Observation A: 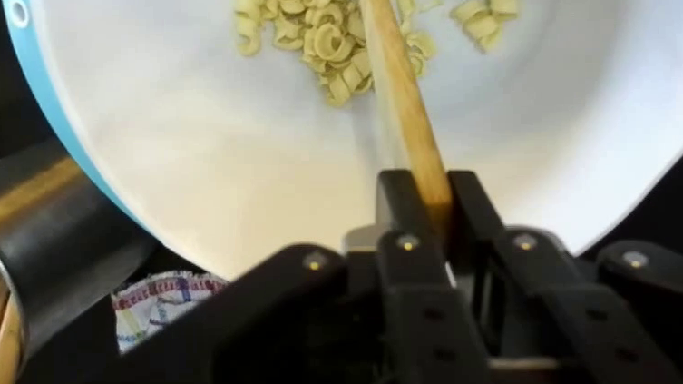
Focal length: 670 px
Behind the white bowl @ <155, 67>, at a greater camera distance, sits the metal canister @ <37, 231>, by 7cm.
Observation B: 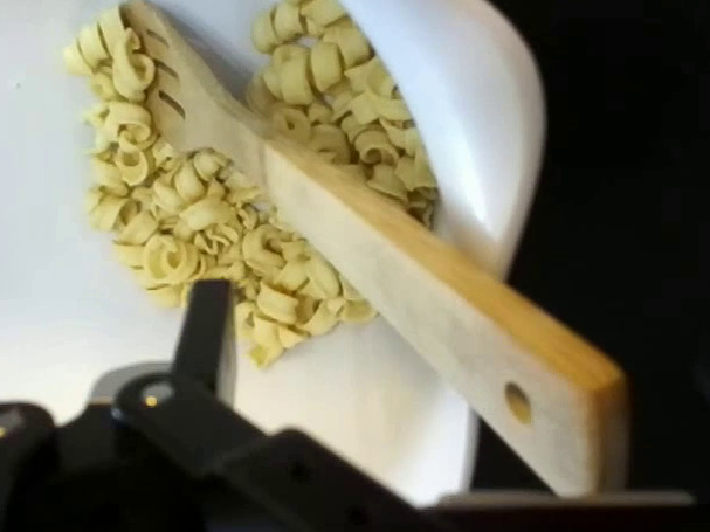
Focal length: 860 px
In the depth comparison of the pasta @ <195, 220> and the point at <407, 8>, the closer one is the point at <407, 8>.
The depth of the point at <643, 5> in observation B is 28cm.
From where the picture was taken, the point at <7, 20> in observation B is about 32cm away.
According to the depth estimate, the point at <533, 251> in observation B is 33cm from the camera.
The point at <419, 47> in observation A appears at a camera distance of 38cm.
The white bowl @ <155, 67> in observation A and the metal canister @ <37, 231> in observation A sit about 15cm from each other.
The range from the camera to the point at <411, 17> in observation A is 38cm.
